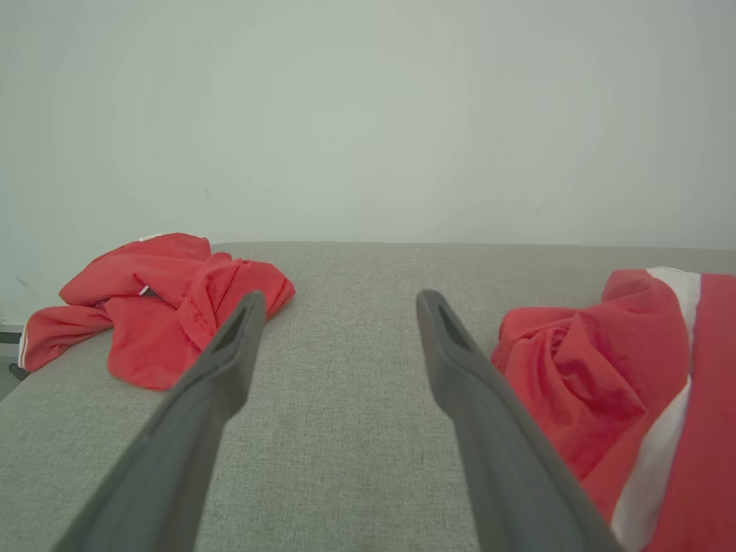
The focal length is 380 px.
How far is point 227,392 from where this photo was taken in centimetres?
7.9

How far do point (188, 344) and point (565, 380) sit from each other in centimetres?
25.6

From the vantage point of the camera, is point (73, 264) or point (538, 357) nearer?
point (538, 357)

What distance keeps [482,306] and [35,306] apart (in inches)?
37.14

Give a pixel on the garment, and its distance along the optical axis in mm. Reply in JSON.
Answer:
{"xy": [680, 406], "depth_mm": 209}

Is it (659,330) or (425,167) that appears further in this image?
(425,167)

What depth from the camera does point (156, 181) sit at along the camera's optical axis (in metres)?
0.64

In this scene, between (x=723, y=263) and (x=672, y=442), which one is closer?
(x=672, y=442)

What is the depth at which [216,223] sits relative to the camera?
2.186 feet

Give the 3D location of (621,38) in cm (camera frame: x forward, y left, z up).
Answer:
(55.5, -36.2, 34.0)

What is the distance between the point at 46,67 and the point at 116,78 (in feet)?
0.42

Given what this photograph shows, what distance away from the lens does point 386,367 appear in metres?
0.28

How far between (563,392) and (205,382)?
19.2 cm

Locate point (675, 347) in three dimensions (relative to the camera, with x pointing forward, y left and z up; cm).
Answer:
(22.5, -18.1, -4.2)

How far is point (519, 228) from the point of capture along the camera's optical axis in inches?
26.46

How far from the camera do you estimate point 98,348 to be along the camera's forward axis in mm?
314

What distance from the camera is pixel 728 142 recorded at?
61.2 cm

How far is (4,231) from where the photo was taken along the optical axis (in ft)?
2.22
